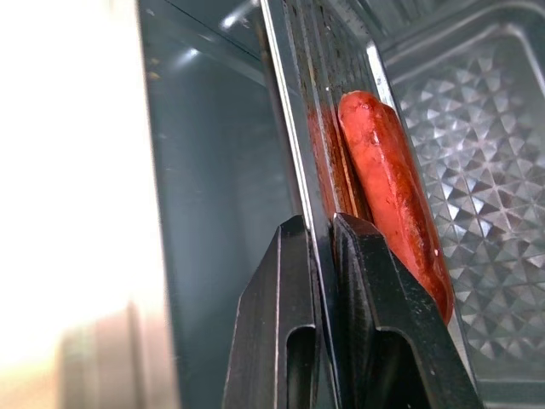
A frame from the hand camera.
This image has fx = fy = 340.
> Roughly how far is the silver sausage tray at 317,112 from the red sausage at 392,188 in the actual scene? A rough figure will do.
About 0.04 m apart.
> Roughly how far is the surface at 283,88 from the surface at 344,151 in the actual scene? A rough figure will do.
About 0.04 m apart.
> Roughly how far is the surface at 532,150 from the surface at 464,45 in the actual scene? A rough figure will do.
About 0.08 m apart.
> Roughly how far is the surface at 349,260 from the surface at 332,148 in the actual scene? A rough figure will do.
About 0.05 m apart.
> Depth estimate for the silver sausage tray at 317,112, please. A rough figure will do.
The camera is 0.12 m from the silver sausage tray at 317,112.
> Compute the depth of the red sausage at 392,188 in camera coordinates. A rough figure will do.
Roughly 0.11 m.
